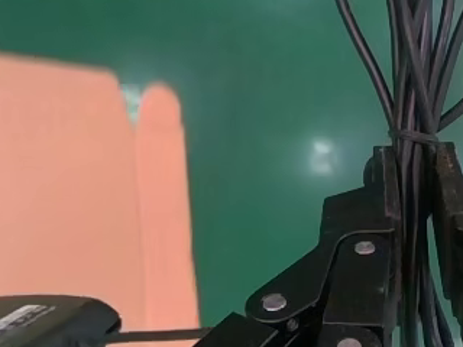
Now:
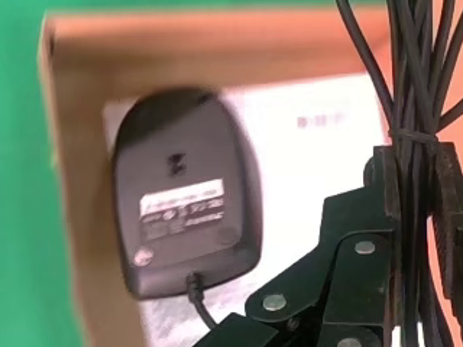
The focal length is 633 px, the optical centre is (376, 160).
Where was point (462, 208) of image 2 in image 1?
on the gripper
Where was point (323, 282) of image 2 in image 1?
on the gripper
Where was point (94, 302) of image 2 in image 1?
out of view
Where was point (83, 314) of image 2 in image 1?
out of view
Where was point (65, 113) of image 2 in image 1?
out of view
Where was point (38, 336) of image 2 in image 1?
out of view
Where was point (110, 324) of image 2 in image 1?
out of view
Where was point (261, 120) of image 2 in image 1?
out of view
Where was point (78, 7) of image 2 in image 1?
out of view
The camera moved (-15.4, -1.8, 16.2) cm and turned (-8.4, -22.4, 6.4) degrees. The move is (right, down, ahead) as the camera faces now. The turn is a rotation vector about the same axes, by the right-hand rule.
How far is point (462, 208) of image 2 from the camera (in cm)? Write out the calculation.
Same point in image 1: it moves with the camera, so can't triangulate
Depth by eye ≈ 12.8 cm
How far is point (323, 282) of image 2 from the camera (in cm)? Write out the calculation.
Same point in image 1: it moves with the camera, so can't triangulate
Depth by eye ≈ 10.6 cm
